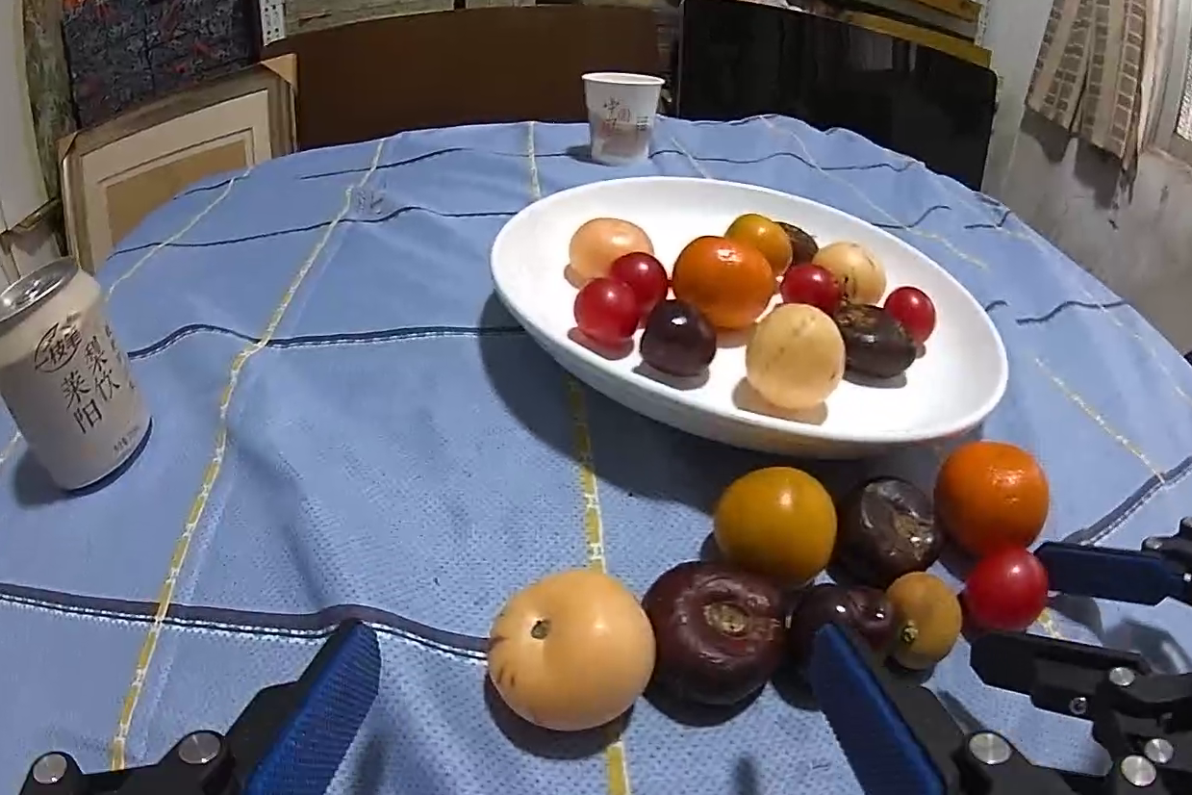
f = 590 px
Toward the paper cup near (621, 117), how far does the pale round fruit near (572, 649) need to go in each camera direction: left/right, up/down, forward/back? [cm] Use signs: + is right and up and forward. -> [2.9, 35.0, 32.7]
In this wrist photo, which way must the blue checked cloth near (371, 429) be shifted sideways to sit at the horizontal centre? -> right
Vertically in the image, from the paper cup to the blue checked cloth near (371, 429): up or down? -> down
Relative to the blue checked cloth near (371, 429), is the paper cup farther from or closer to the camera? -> farther
